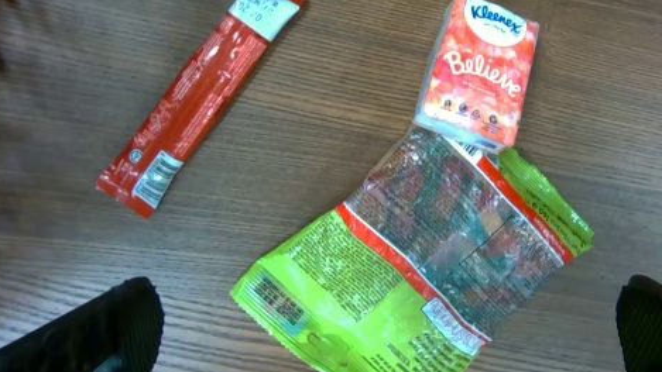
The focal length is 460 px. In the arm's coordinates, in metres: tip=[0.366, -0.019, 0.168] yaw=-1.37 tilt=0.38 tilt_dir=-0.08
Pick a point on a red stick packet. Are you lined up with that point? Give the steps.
Red stick packet: at (134, 179)
Going straight down, the gripper lands at: (358, 170)
Error right in the image: about -0.124 m
Error up in the image: about -0.002 m
Image right, in the arm's axes = (cos(yaw), sin(yaw)) = (cos(-1.37), sin(-1.37)) = (0.199, -0.980)
Image up, in the arm's axes = (-sin(yaw), cos(yaw)) = (0.980, 0.199)
Move = error right * image right + error up * image up = -0.124 * (0.199, -0.980) + (-0.002) * (0.980, 0.199) = (-0.027, 0.121) m
New position = tip + move = (0.366, -0.019) + (-0.027, 0.121) = (0.339, 0.102) m
Length of the move = sqrt((-0.027)^2 + 0.121^2) = 0.124 m
Lined up (within 0.02 m)? 0.124 >= 0.02, so no
